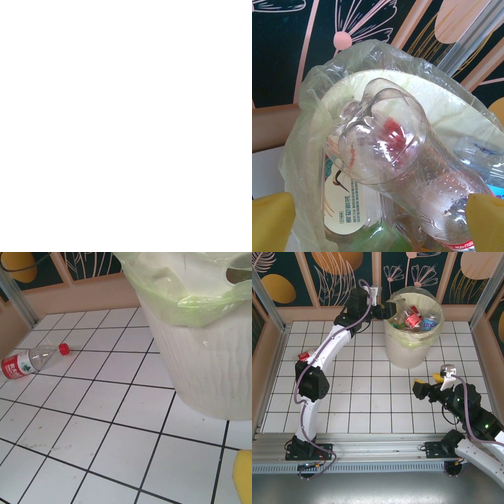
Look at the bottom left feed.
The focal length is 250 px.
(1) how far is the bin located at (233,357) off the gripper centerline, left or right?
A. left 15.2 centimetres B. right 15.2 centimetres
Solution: B
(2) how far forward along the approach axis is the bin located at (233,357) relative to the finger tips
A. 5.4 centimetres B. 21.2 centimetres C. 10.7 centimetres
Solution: B
